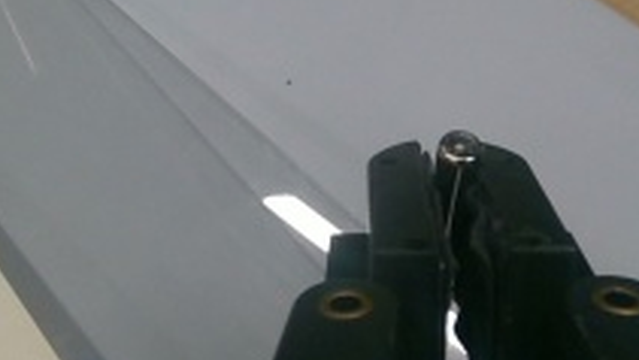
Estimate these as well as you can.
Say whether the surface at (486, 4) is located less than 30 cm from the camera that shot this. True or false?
True.
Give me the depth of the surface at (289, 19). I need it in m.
0.227 m.
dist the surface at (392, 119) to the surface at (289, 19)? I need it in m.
0.055 m.
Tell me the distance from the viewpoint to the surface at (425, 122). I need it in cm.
20.3 cm.
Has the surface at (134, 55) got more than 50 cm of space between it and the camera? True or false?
False.
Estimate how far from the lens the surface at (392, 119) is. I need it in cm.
20.4 cm.
